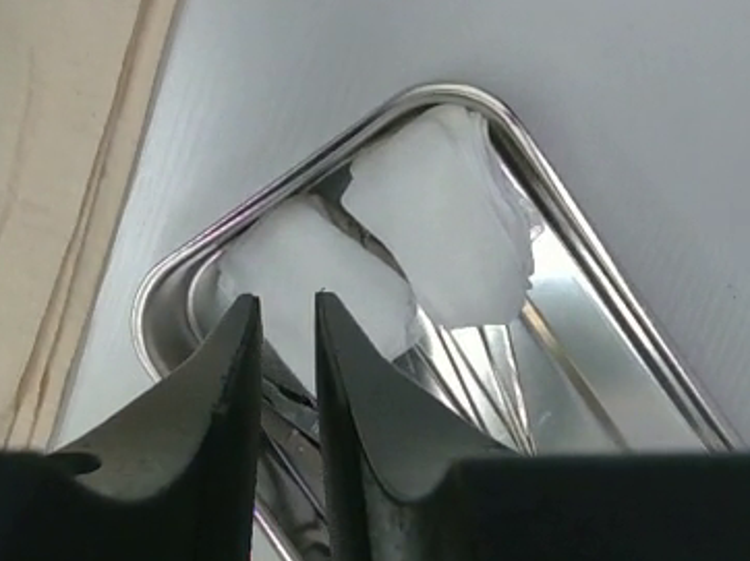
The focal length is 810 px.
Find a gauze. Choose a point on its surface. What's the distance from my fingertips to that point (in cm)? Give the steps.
Where the fingertips would meet: at (287, 315), depth: about 14.9 cm
Gauze: at (438, 210), depth: about 28.0 cm
Ahead = object depth - fingertip depth = 28.0 - 14.9 = 13.1 cm
Right of the fingertips: about 5.1 cm
Down from the fingertips: about -1.9 cm
Distance = sqrt(ahead^2 + right^2 + down^2) = sqrt(13.1^2 + 5.1^2 + (-1.9)^2) = 14.2 cm
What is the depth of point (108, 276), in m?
0.333
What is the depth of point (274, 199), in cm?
28.2
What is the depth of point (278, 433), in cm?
32.6
